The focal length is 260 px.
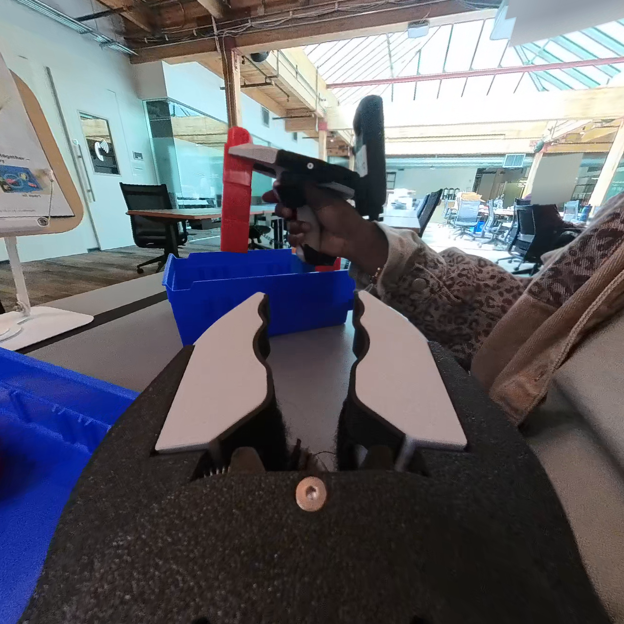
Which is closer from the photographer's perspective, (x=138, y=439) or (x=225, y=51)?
(x=138, y=439)

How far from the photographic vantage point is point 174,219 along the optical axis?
238.9 centimetres

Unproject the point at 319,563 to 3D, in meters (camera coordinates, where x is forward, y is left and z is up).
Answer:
(0.042, -0.001, -0.040)

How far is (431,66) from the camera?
14.963 ft

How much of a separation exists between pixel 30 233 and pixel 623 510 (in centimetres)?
67.6

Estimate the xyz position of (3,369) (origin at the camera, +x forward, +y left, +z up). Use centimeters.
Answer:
(17.3, 20.4, -3.8)

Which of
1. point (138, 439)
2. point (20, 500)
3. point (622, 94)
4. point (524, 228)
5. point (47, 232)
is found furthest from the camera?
point (622, 94)

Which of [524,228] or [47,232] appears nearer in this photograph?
[47,232]

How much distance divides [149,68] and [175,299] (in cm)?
622.2

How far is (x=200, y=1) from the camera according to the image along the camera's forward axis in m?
3.345

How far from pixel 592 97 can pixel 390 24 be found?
3824mm

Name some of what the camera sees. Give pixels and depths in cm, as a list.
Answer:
- blue bin (296,305): 40.7 cm
- grey table (304,364): 34.7 cm
- red tower (235,202): 30.5 cm
- white poster stand (30,324): 42.1 cm

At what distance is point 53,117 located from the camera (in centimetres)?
356.7

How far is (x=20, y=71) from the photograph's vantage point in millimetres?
3216

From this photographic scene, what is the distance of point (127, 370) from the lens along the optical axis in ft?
1.066

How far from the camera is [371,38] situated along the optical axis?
4120 mm

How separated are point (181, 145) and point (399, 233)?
240.14 inches

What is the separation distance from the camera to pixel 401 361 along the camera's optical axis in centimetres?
8.4
